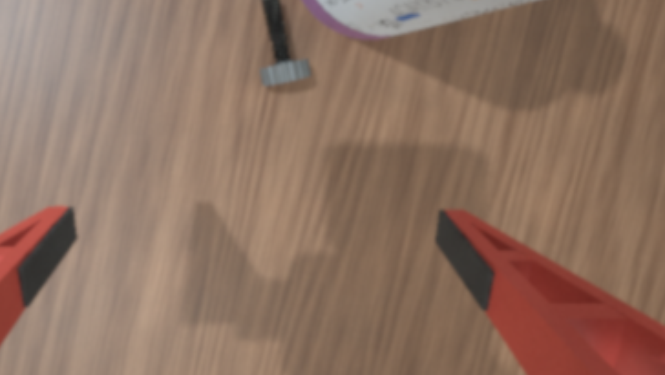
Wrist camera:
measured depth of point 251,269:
19.6 centimetres
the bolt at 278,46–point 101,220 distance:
9.6 centimetres
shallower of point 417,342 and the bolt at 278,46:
the bolt at 278,46
